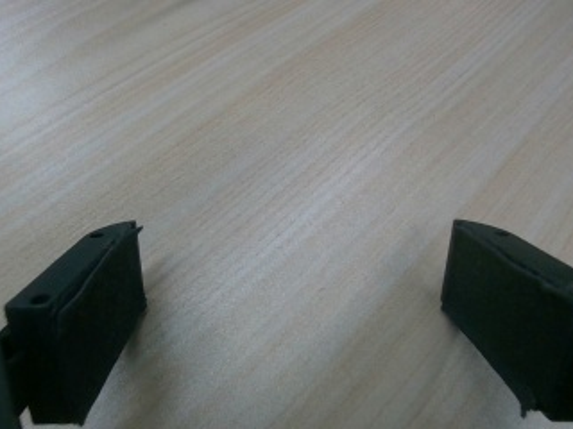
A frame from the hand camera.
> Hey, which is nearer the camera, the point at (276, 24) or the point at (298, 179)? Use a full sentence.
Out of the point at (276, 24) and the point at (298, 179), closest to the camera is the point at (298, 179).
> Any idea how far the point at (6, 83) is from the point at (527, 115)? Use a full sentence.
A straight line from the point at (6, 83) to the point at (527, 115) would be 19.1 centimeters long.
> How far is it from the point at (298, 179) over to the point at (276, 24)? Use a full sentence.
The actual distance between the point at (298, 179) and the point at (276, 24) is close to 7.8 centimeters.
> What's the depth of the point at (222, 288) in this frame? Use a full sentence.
In this image, the depth of the point at (222, 288) is roughly 10.6 centimeters.
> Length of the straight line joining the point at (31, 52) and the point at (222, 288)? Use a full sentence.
The point at (31, 52) and the point at (222, 288) sit about 12.4 centimeters from each other.
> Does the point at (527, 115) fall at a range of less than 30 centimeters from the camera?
Yep
